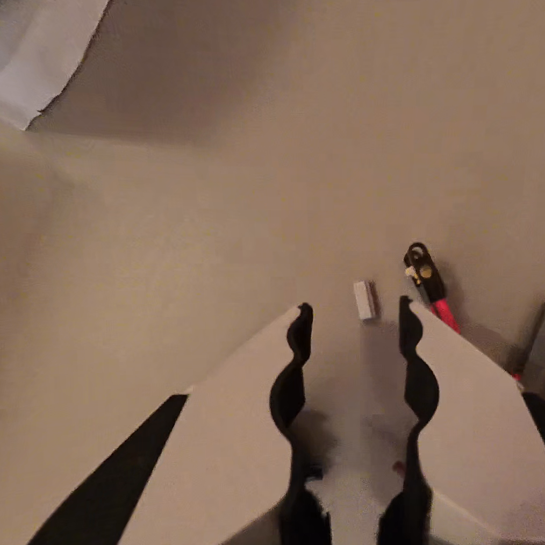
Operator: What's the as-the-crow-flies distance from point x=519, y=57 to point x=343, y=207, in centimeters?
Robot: 9.7 cm
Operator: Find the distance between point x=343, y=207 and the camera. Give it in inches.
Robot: 7.7 in
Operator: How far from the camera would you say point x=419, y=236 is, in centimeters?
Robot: 18.6 cm
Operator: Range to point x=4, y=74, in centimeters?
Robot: 20.8 cm
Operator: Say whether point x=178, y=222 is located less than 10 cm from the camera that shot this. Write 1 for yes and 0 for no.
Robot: 0
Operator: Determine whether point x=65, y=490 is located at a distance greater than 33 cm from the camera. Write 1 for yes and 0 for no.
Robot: 0
